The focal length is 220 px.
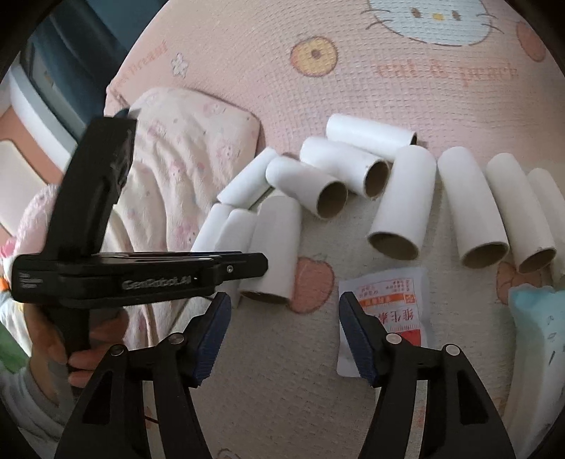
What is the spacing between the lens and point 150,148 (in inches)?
10.91

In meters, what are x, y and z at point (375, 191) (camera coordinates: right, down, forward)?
(0.095, -0.047, 0.209)

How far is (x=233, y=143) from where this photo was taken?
0.309 meters

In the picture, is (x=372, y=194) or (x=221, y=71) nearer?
(x=372, y=194)

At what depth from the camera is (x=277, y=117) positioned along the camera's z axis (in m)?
0.312

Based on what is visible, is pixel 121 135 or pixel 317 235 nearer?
pixel 121 135

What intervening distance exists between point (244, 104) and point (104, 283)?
350mm

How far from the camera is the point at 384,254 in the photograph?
0.172 m

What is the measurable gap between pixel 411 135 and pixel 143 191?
0.355 meters

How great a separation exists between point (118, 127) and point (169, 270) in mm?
86

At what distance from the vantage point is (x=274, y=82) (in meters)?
0.273

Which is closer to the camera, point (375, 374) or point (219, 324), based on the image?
point (375, 374)

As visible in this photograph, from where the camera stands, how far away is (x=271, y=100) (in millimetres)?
297

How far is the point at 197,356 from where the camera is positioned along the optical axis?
0.224ft

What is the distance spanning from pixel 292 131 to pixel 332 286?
9.85 inches

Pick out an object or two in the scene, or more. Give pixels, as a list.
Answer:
- light blue tissue pack [537, 346]

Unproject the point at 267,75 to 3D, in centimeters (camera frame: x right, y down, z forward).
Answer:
(-2.6, -24.9, 26.9)

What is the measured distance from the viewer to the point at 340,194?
217 mm
